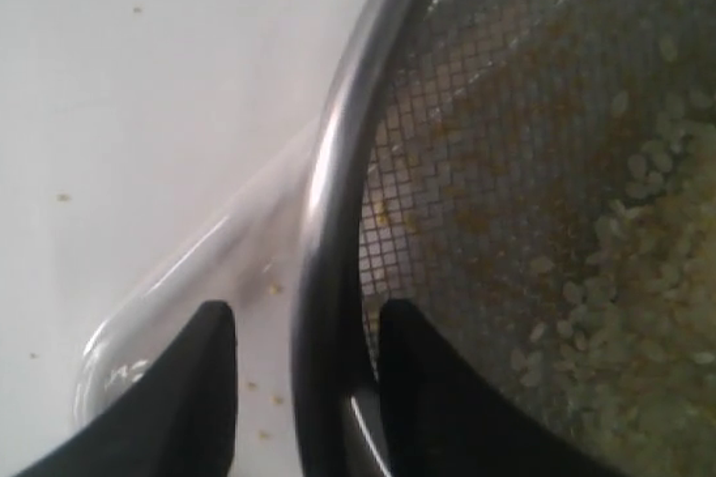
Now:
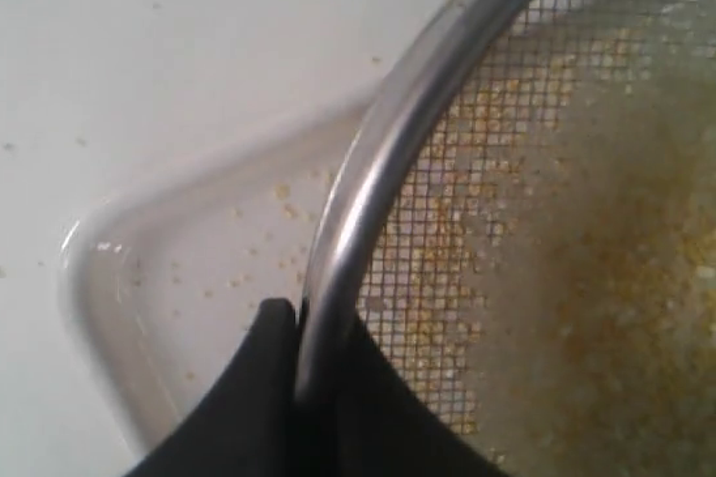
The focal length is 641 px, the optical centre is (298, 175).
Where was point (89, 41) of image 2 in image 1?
[95, 66]
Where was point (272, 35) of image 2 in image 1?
[332, 32]
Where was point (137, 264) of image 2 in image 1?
hidden
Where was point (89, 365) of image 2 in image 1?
out of view
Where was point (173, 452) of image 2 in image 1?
on the gripper
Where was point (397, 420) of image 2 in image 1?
on the gripper
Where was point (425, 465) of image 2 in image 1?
on the gripper
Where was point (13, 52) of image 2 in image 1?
[2, 92]
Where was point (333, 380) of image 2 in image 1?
on the gripper
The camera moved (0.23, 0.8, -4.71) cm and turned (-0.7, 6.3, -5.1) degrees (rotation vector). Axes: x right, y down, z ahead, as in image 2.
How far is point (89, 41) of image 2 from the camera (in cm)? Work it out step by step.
Match in image 1: (95, 66)
Lens distortion: small
With the camera's turn undone = (95, 66) rotated by (0.7, -6.3, 5.1) degrees = (25, 32)
Disparity in x = 25 - 89 = -64 px
Pixels from centre = 25 - 298 = -273 px
Depth = (focal length * move right - pixels from centre * move ahead) / disparity = (641 * 0.23 - (-273) * (-4.71)) / (-64) = (147.43 - 1285.83) / (-64) = -1138.4 / (-64) = 17.8 cm
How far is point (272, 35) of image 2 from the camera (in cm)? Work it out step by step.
Match in image 1: (332, 32)
Lens distortion: small
With the camera's turn undone = (332, 32) rotated by (0.7, -6.3, 5.1) degrees = (275, 24)
Disparity in y = 24 - 35 = -11 px
Pixels from centre = 24 - 175 = -151 px
Depth = (focal length * move down - pixels from centre * move ahead) / disparity = (641 * 0.8 - (-151) * (-4.71)) / (-11) = (512.8 - 711.21) / (-11) = -198.41 / (-11) = 18.0 cm
